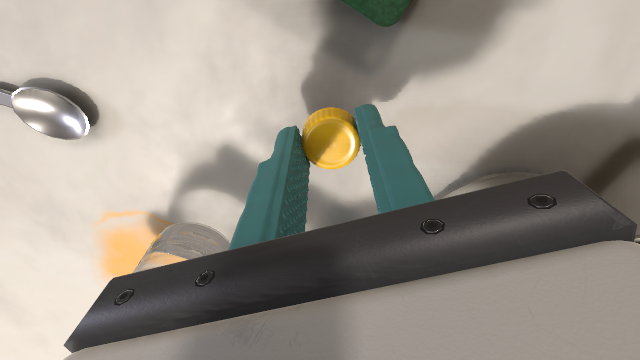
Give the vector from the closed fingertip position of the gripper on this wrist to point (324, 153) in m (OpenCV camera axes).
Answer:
(-0.004, 0.010, -0.008)

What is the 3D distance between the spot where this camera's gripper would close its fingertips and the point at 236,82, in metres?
0.068

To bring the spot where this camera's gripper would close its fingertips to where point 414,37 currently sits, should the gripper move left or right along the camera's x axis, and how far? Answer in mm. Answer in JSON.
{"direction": "right", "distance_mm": 47}

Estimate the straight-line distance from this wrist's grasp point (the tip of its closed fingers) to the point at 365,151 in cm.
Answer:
5.7

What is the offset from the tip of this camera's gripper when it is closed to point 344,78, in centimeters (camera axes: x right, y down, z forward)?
(0.9, -3.7, 1.6)

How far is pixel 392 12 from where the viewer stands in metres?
0.154

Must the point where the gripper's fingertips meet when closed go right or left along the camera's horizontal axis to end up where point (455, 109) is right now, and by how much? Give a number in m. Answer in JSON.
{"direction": "right", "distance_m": 0.078}

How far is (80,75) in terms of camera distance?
0.654 ft

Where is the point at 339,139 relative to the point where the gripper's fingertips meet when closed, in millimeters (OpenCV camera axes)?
(4, 3, -12)

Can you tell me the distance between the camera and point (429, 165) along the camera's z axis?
230mm

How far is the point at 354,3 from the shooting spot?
0.152 m

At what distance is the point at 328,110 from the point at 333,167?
0.030 m

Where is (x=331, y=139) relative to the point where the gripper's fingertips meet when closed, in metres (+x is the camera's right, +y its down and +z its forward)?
(0.000, 0.003, -0.012)

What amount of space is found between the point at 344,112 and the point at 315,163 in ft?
0.101

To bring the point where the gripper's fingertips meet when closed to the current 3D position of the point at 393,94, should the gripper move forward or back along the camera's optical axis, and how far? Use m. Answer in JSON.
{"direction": "forward", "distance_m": 0.021}

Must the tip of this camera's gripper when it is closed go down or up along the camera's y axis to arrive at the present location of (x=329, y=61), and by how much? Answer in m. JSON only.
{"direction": "up", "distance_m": 0.045}

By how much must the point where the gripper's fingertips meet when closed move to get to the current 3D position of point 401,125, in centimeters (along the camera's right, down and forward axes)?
(4.6, -1.1, 3.1)

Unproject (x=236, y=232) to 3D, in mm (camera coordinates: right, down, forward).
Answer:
(-27, 17, 107)

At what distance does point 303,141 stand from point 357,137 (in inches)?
1.09

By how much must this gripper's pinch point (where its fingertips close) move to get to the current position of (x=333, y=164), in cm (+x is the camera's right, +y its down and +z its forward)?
(0.1, 1.6, -0.5)
